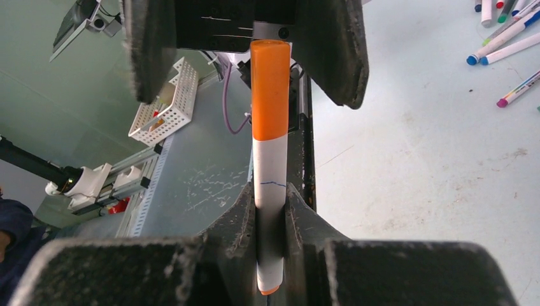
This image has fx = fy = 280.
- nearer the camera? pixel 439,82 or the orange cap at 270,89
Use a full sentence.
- Between pixel 439,82 and the orange cap at 270,89, the lens is nearest to the orange cap at 270,89.
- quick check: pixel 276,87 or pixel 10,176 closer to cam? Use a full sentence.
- Of pixel 276,87 and pixel 10,176, nearest the camera position is pixel 276,87.
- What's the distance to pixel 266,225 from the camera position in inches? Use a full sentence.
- In this image, the depth of pixel 266,225 is roughly 4.2 in.
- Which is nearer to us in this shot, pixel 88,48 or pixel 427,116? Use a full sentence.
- Of pixel 88,48 and pixel 427,116, nearest the camera position is pixel 427,116.
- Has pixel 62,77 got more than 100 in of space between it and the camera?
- no
